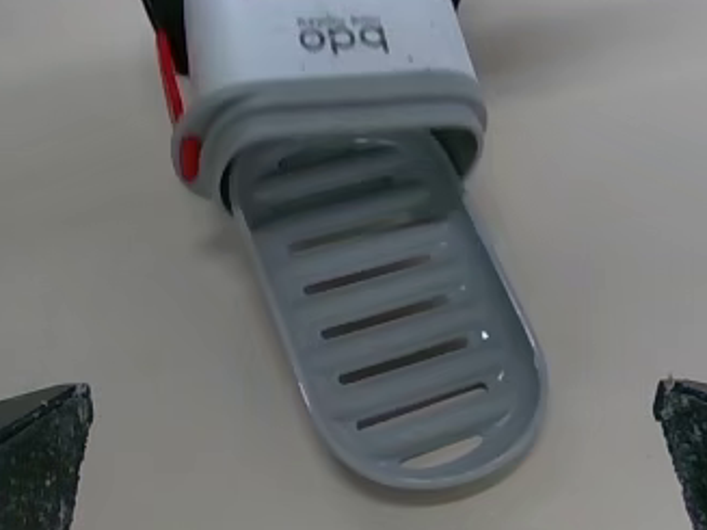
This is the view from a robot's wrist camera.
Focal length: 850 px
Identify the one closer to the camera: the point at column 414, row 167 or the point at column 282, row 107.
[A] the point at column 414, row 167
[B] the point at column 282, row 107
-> [B] the point at column 282, row 107
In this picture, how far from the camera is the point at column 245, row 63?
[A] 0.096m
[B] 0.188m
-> [B] 0.188m
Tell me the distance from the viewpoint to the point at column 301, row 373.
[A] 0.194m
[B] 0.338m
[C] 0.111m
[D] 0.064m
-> [A] 0.194m
